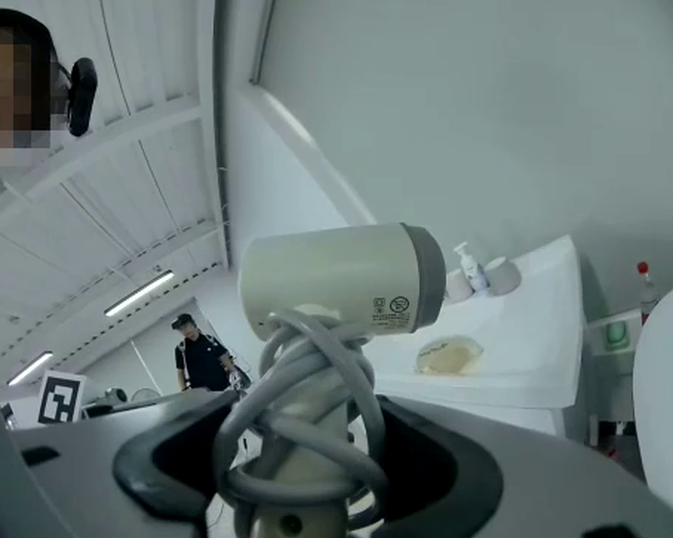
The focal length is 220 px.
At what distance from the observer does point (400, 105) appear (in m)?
0.801

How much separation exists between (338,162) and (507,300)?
103.4 centimetres

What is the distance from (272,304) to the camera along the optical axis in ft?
0.385

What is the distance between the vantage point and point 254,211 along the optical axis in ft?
6.666

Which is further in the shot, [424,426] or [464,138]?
[464,138]

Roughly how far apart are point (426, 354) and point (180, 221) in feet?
10.123

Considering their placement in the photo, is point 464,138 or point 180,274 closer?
point 464,138

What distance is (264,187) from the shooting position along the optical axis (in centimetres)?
163.6

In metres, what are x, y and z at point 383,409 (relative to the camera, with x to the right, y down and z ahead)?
(0.022, 0.062, 0.088)

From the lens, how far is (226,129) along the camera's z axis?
5.284ft

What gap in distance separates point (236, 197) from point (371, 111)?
1801mm

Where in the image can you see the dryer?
[344,280]

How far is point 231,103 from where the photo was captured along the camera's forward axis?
52.42 inches

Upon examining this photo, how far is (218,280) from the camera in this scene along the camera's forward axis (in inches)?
164.71

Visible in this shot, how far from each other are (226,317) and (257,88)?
12.681 feet

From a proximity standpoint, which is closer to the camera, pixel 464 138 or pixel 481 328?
pixel 481 328

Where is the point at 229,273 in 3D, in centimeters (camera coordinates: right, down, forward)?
(-222.5, 6.7, 429.9)

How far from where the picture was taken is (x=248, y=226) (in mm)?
2368
